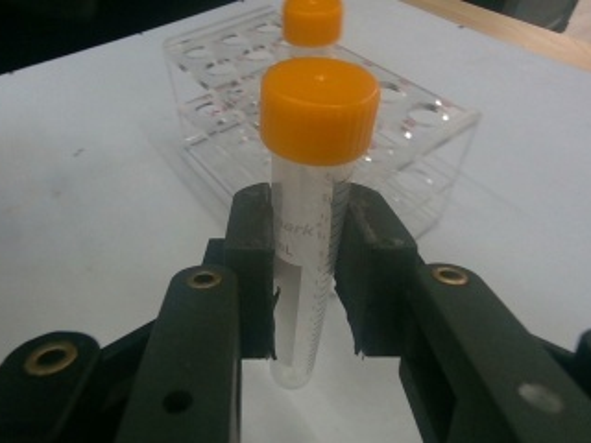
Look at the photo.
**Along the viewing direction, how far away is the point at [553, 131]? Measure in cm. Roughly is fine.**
29 centimeters

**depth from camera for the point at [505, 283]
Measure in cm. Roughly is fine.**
20 centimeters

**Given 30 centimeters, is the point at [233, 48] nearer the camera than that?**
yes

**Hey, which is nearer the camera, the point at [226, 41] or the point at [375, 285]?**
the point at [375, 285]

